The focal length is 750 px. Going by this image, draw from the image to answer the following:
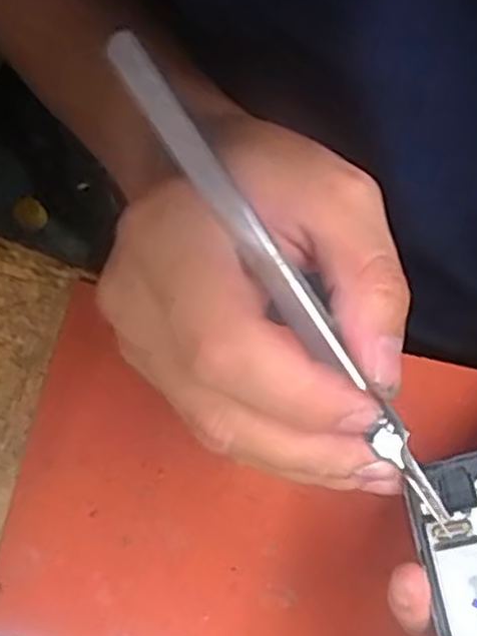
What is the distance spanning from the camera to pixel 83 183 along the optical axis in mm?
972

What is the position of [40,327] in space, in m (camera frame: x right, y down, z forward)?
(-0.093, 0.007, 0.383)

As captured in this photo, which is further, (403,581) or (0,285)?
(0,285)

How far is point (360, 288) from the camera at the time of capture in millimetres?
210

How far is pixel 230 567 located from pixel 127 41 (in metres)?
0.222

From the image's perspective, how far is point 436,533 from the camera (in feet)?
0.695

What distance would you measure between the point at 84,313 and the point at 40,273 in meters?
0.032

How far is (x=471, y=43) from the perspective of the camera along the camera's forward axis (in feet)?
0.875

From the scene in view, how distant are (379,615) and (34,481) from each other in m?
0.170

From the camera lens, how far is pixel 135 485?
351 millimetres

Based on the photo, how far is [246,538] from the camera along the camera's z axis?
13.31 inches

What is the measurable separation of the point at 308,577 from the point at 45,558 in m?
0.120

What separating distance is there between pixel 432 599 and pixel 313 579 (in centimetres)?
13.3

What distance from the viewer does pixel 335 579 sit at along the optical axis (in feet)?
1.076

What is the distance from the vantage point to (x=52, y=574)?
0.343 m

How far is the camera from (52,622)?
0.335 m

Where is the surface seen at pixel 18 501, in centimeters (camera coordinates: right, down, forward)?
(-10.1, 8.7, 35.7)

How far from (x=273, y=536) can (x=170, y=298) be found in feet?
0.587

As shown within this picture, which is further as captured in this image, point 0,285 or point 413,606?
point 0,285

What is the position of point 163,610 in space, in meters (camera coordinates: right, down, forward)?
(-0.034, 0.133, 0.332)
